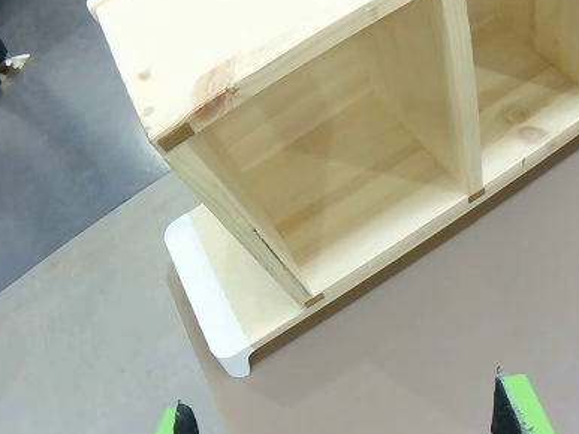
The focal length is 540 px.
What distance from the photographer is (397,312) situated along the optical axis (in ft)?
1.805

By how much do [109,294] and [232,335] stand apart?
1426mm

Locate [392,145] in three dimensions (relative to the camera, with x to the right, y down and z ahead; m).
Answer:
(0.110, -0.077, 0.572)

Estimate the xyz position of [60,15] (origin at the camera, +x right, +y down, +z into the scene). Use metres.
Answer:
(-1.417, -1.269, 3.020)

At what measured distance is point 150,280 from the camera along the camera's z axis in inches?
71.10

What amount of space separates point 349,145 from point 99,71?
2.280 meters

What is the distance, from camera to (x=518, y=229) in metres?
0.545

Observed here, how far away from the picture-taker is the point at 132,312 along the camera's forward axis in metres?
1.765

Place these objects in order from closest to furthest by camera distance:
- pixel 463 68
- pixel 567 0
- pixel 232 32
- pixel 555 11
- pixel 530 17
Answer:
1. pixel 232 32
2. pixel 463 68
3. pixel 567 0
4. pixel 555 11
5. pixel 530 17

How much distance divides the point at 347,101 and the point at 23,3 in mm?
3681

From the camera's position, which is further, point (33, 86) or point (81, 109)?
point (33, 86)

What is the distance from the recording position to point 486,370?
490 mm

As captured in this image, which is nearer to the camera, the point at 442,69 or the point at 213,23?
the point at 213,23

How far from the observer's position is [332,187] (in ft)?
1.863

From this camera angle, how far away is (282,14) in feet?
1.013

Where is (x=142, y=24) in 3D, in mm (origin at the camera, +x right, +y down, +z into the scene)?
(-100, -133, 349)

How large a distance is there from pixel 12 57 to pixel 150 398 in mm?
2344

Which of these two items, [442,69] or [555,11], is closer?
[442,69]

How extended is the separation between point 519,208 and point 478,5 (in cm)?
24.3

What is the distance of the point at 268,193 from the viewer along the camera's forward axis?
1.935 ft

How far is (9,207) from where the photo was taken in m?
2.276

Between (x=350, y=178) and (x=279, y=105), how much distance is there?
0.110 metres

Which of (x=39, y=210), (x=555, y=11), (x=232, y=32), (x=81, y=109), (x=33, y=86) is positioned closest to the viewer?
(x=232, y=32)
